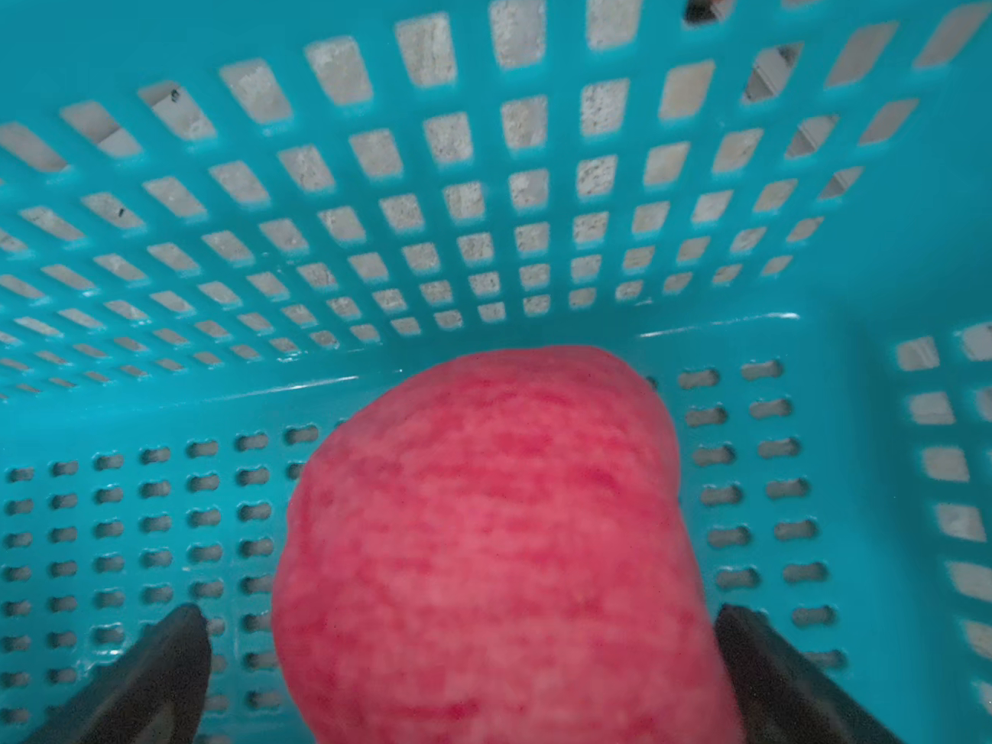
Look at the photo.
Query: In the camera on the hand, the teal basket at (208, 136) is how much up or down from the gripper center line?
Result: up 78mm
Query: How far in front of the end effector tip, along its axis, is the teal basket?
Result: 9mm
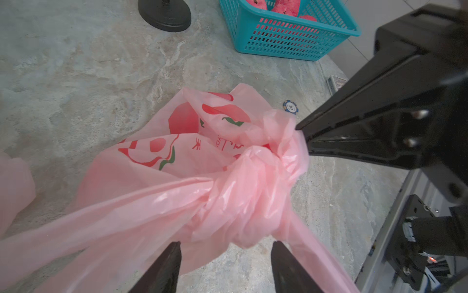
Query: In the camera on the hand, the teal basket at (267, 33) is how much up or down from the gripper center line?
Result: up 144mm
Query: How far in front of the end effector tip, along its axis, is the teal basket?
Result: 368mm
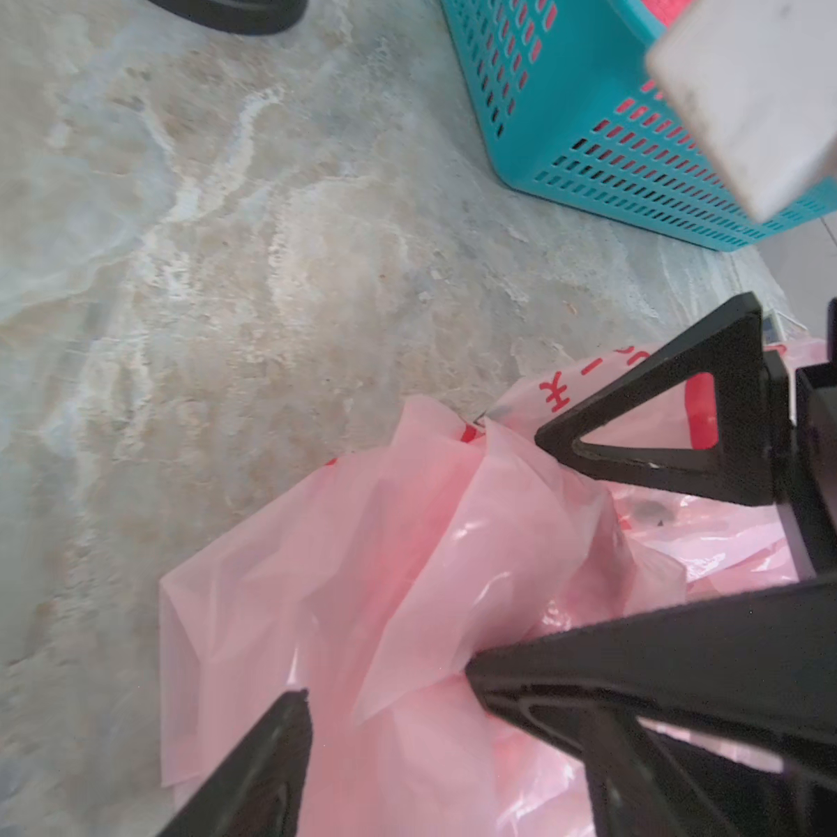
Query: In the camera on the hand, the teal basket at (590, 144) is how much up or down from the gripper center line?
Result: up 104mm
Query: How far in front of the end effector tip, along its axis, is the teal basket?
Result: 207mm
